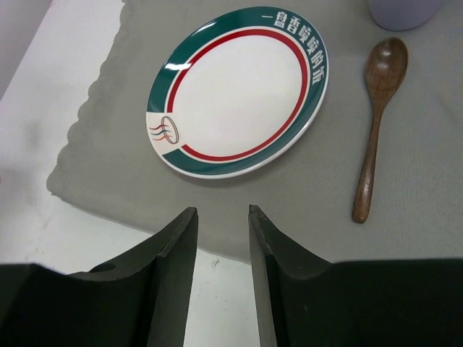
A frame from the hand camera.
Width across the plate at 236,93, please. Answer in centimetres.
19.6 cm
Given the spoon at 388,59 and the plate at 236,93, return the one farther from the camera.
the plate
